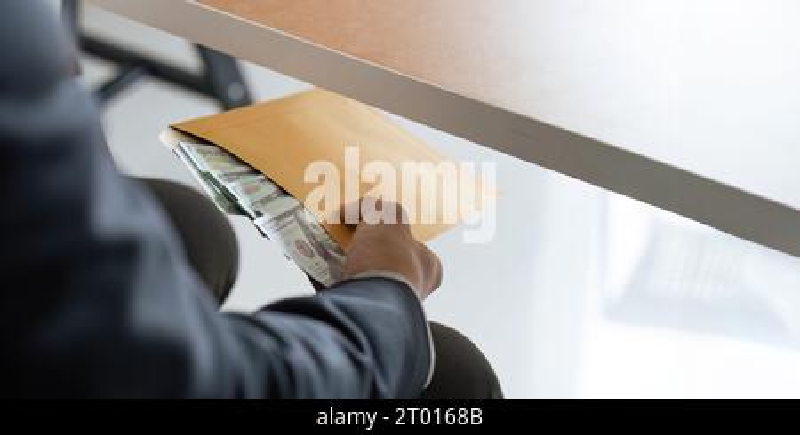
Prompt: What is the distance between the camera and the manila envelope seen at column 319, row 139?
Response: 43.9 inches

